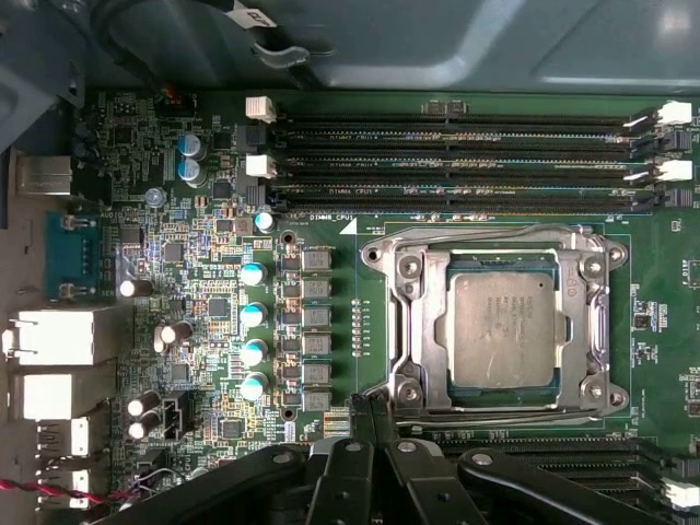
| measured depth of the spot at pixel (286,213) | 7 inches |
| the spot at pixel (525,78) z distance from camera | 6 inches |
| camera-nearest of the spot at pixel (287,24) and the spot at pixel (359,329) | The spot at pixel (287,24) |
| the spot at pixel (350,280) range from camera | 7 inches |
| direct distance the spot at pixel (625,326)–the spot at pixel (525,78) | 4 inches |
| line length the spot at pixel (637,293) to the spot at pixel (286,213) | 6 inches |
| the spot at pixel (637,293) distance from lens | 7 inches |
